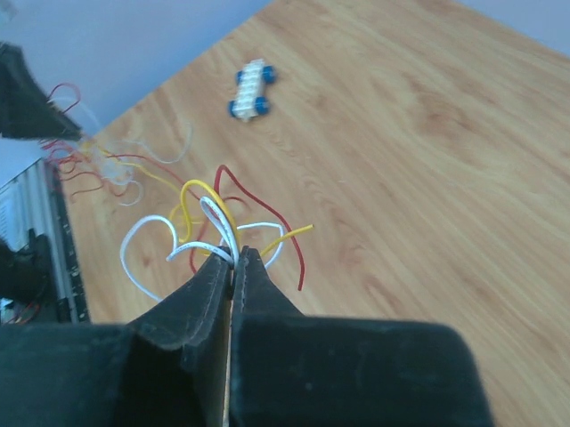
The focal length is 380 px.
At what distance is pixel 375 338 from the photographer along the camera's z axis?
0.03 metres

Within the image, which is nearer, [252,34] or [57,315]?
[57,315]

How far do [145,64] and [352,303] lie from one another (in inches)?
23.96

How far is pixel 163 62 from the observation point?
29.47 inches

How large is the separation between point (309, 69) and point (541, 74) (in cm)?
30.3

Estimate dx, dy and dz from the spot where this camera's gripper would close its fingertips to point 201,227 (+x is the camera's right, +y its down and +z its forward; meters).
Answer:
(-0.100, 0.003, 0.399)

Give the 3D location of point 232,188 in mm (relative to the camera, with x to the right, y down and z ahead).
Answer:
(-79, -38, 560)

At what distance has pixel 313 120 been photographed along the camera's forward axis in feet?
1.86

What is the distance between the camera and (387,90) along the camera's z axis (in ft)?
1.79

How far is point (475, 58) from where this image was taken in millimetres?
521

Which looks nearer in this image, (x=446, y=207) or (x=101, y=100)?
(x=446, y=207)

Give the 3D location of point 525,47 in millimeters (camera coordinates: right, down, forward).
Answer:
(298, -208, 505)

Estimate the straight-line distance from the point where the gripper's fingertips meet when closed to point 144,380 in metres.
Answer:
0.10

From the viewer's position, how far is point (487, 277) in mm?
403

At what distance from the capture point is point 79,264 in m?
0.59

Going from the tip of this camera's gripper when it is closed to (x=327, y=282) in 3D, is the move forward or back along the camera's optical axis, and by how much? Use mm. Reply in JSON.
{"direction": "forward", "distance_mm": 305}

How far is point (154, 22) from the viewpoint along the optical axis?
2.248 feet

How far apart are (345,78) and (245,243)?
0.29m

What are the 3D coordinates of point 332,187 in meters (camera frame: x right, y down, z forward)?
(0.061, -0.034, 0.506)

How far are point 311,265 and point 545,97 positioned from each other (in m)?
0.33

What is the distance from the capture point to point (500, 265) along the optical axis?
0.40 meters

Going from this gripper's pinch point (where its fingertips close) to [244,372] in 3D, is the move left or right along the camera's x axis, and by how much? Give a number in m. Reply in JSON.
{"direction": "right", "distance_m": 0.018}

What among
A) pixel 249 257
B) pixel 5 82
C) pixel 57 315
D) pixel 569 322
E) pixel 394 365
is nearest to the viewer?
pixel 394 365

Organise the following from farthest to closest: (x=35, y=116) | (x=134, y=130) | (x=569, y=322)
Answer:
(x=134, y=130) → (x=35, y=116) → (x=569, y=322)

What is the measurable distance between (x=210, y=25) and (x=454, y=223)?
1.949ft

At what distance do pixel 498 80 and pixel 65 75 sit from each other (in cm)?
70.0

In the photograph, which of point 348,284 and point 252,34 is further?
point 252,34
